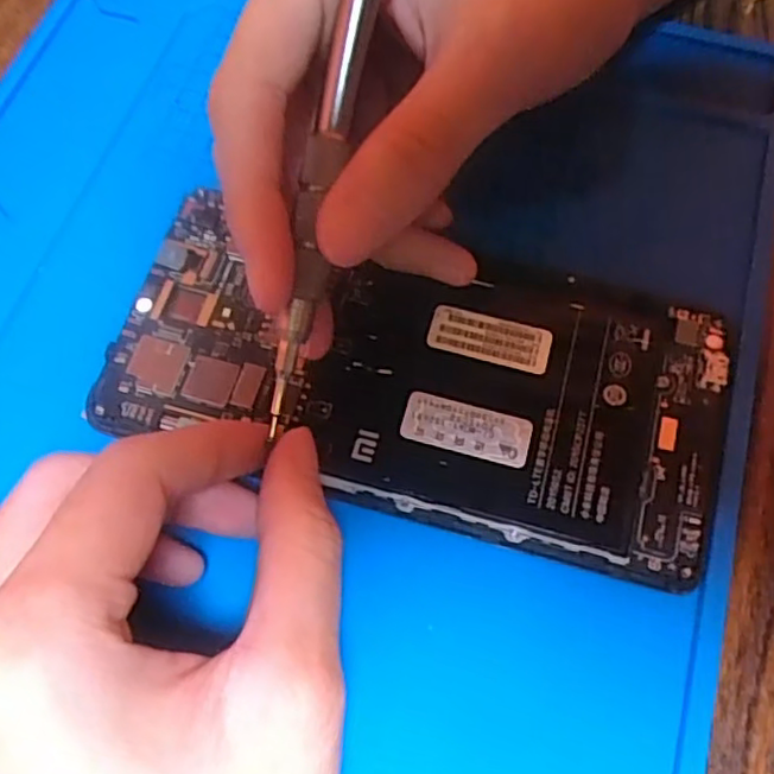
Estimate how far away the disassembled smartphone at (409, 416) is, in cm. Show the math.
Opposite edges: (133, 300), (721, 460)
Actual size across the line of sight ≈ 15.0 cm
Size in pixels = sqrt((721 - 133)^2 + (460 - 300)^2) = 609 px
Focal length ≈ 770 px
Depth = focal length * actual size / size in pixels = 770 * 15.0 / 609 = 19.0 cm
